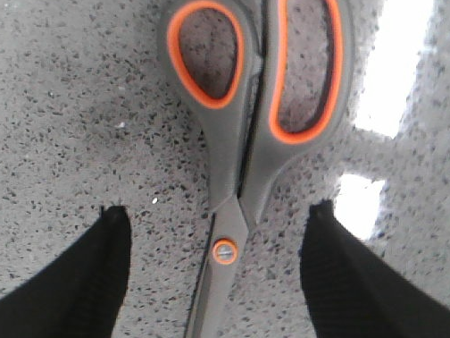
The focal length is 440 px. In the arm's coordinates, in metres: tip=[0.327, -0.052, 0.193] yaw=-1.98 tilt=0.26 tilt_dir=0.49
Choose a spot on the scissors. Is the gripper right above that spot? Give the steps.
Scissors: at (238, 190)
Going straight down, the gripper lands at: (248, 164)
Gap right in the image ≈ -0.003 m
Gap up in the image ≈ -0.012 m
Image right, in the arm's axes = (cos(yaw), sin(yaw)) = (cos(-1.98), sin(-1.98)) = (-0.398, -0.917)
Image up, in the arm's axes = (-sin(yaw), cos(yaw)) = (0.917, -0.398)
Move = gap right × image right + gap up × image up = -0.003 × (-0.398, -0.917) + (-0.012) × (0.917, -0.398) = (-0.010, 0.008) m
Goal = tip + move = (0.327, -0.052) + (-0.010, 0.008) = (0.317, -0.044) m
Distance to move = √((-0.010)² + 0.008²) = 0.013 m
Lined up (within 0.02 m)? 0.013 < 0.02, so yes
